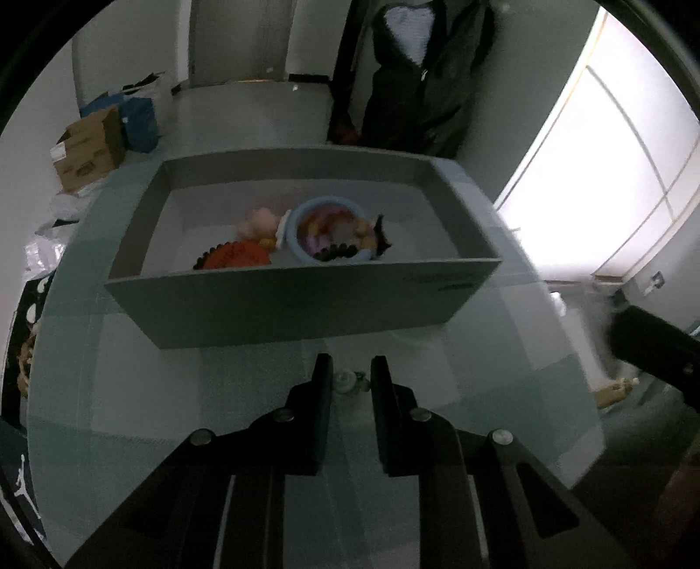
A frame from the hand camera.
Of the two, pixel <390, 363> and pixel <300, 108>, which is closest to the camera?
pixel <390, 363>

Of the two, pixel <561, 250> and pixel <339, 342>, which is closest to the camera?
pixel <339, 342>

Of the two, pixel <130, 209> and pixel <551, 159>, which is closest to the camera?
pixel <130, 209>

